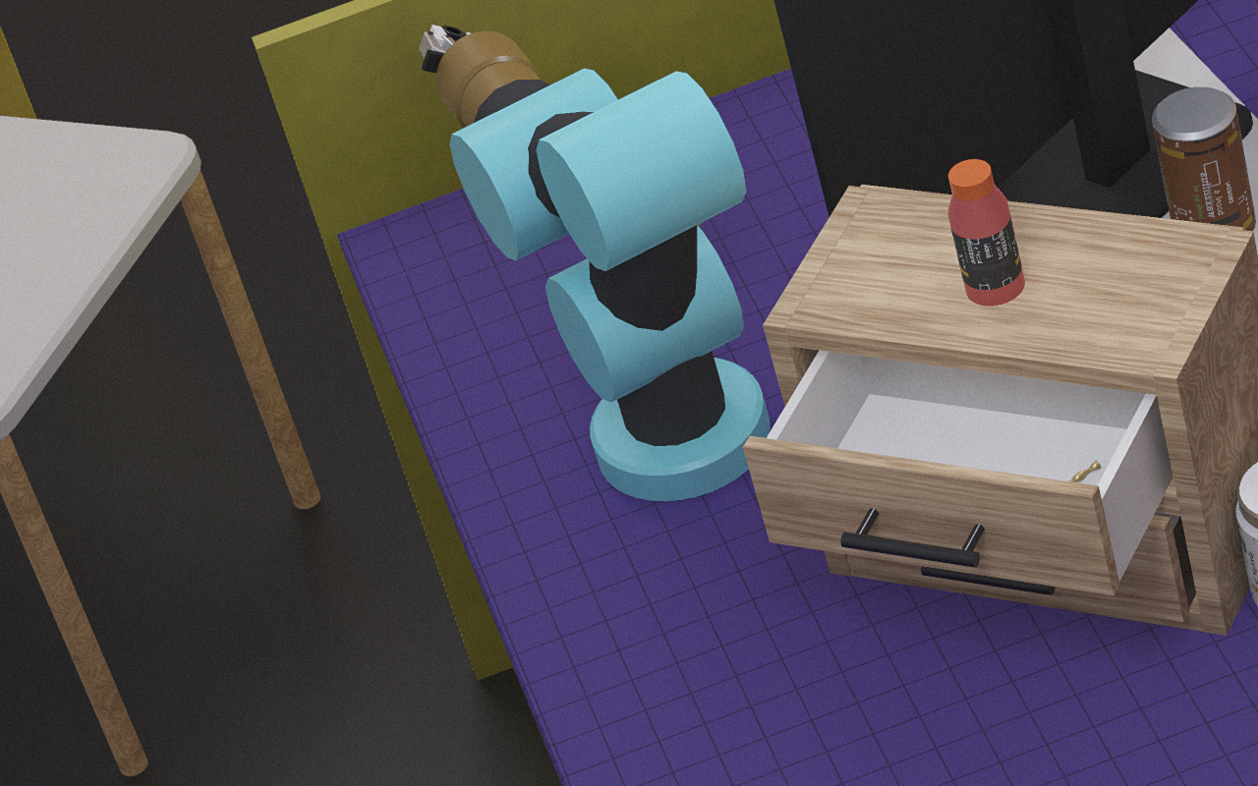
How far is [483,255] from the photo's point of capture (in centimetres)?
370.4

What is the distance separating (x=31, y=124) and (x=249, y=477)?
47.0 cm

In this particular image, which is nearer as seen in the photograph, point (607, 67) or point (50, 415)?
point (607, 67)

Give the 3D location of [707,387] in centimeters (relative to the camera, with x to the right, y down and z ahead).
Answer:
(6.0, -0.4, 339.2)

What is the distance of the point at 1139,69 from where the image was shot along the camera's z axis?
3691mm

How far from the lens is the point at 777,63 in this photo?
3913mm

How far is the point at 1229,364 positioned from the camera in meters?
3.098

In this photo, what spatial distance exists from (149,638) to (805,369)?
4.506 feet

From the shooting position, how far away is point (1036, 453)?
10.349ft

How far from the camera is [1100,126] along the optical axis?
3527 mm

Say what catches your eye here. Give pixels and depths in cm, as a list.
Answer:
- bottle [984,236]: 307.2 cm

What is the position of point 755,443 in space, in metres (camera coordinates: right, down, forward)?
(0.089, 0.035, 3.089)

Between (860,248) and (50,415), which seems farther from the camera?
(50,415)

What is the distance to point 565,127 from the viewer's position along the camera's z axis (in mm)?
3177

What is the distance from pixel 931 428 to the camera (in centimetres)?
320.0

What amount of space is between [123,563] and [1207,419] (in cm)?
169.4

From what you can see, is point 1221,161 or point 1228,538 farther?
point 1221,161

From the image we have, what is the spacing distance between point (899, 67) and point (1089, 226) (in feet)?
0.871
